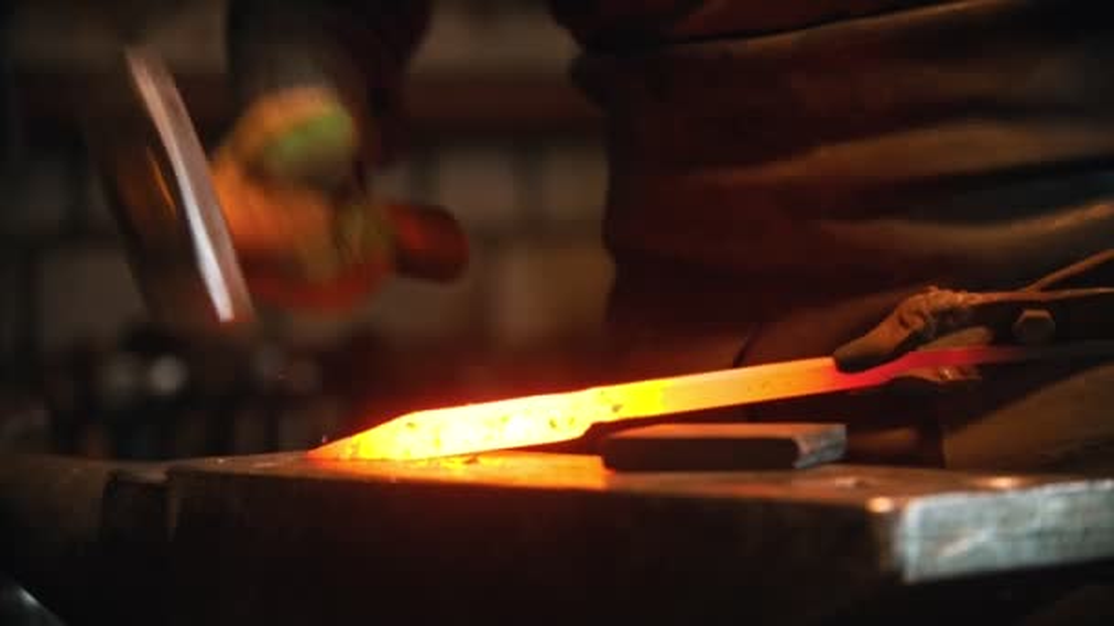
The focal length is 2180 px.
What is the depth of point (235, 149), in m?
1.201
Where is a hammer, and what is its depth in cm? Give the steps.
Pixel: (196, 220)
Edge pixels: (94, 158), (453, 279)
Size in pixels = √((453 − 94)² + (279 − 158)²) = 379 px
True size ≈ 19.0 cm
Depth = focal length × true size / size in pixels = 2180 × 19.0 / 379 = 109.3 cm
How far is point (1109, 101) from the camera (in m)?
1.129
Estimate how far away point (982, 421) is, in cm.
107.9
